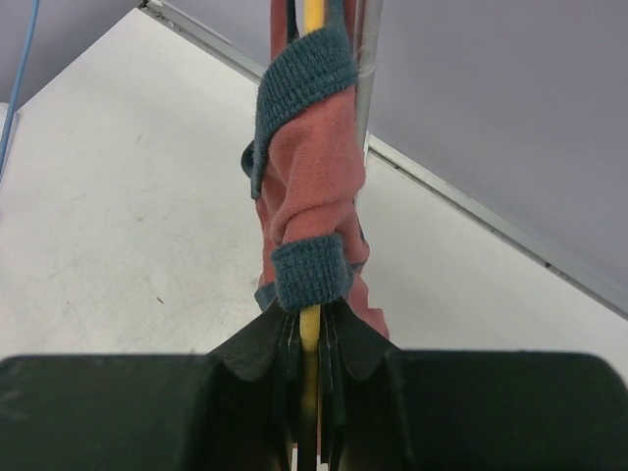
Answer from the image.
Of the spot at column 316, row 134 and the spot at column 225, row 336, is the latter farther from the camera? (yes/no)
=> yes
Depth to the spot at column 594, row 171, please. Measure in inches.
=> approx. 16.9 inches
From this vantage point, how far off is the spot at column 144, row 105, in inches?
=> approx. 24.4 inches
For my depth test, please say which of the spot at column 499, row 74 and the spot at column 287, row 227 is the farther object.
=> the spot at column 499, row 74
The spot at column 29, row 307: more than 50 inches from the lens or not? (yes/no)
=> no
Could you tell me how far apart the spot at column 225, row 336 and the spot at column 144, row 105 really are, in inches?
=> approx. 15.4 inches
